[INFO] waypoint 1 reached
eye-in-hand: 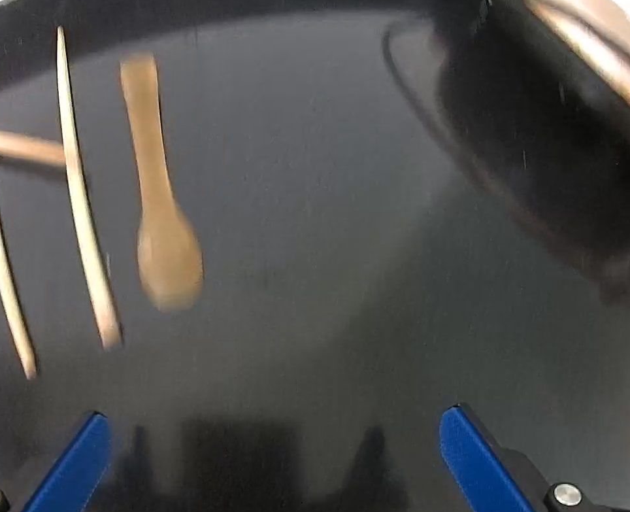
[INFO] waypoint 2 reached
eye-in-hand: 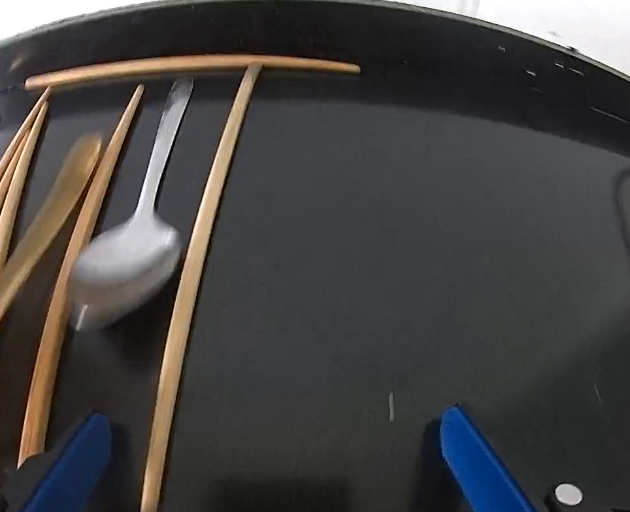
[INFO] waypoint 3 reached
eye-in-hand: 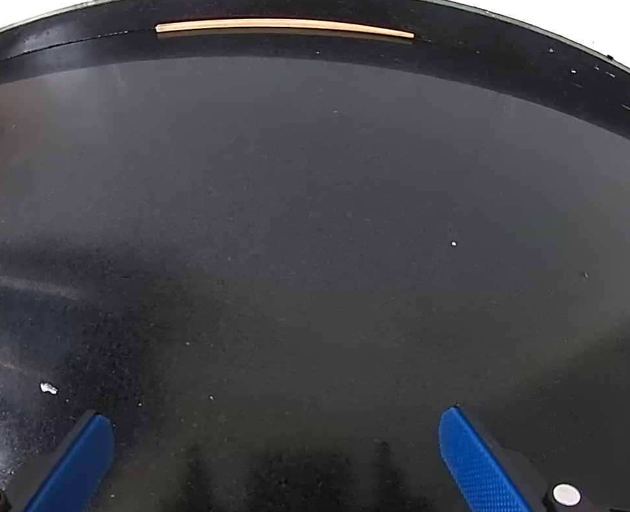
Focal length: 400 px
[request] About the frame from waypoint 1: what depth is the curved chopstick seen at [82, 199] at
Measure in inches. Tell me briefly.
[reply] Maybe 7.0 inches.
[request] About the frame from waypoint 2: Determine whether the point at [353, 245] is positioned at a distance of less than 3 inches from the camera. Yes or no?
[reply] no
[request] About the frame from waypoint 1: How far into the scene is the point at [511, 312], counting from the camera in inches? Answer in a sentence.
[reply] The point at [511, 312] sits about 7.3 inches away.
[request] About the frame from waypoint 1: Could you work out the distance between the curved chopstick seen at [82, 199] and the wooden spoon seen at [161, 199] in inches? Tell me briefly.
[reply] Looks like 1.6 inches.
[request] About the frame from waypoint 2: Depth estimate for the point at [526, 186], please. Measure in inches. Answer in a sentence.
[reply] The point at [526, 186] sits about 7.1 inches away.
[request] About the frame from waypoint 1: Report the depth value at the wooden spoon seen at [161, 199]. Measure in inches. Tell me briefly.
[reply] Depth: 7.3 inches.
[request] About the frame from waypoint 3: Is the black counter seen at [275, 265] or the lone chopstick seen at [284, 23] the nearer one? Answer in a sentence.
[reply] The black counter is nearer.
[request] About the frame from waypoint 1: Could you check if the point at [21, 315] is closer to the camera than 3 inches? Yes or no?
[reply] no
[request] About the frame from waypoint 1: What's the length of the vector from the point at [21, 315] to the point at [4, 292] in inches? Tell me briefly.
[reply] Roughly 0.6 inches in a straight line.
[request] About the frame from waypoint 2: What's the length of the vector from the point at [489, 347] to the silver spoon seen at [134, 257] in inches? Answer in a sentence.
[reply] It comes to 5.0 inches.
